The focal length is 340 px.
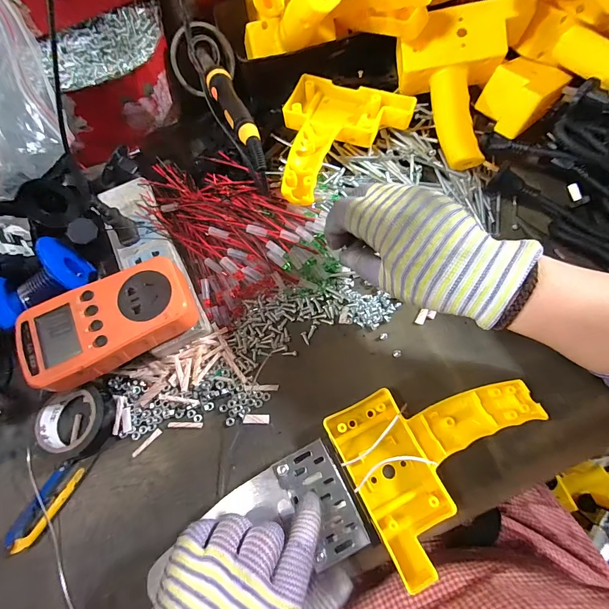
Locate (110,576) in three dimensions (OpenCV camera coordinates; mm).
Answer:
(-149, 210, 260)

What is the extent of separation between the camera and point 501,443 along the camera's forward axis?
0.927ft

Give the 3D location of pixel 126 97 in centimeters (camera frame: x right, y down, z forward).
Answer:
(-18.0, -21.0, 34.1)

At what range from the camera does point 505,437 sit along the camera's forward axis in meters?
0.29

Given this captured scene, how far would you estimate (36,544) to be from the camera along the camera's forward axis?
10.22 inches

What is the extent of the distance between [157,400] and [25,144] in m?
0.25

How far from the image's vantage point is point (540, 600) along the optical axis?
0.20 m

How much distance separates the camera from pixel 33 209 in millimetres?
326

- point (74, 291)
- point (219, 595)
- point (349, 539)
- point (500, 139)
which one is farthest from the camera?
point (500, 139)

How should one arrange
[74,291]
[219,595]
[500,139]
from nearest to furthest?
[219,595] → [74,291] → [500,139]

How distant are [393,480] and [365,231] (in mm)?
199

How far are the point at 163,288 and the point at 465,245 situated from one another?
0.725 ft

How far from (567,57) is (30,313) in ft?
1.83

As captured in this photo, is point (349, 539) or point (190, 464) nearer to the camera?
point (349, 539)

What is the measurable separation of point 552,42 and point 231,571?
547 millimetres

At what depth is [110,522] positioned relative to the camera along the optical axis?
273 mm

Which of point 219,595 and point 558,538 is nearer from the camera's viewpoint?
point 219,595

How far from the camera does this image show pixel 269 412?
29.7cm

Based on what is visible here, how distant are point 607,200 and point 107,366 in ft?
1.54

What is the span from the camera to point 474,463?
0.28m

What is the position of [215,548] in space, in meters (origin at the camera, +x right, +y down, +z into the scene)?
(-0.055, 0.151, 0.208)

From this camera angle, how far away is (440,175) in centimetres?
36.6

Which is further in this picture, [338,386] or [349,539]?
[338,386]
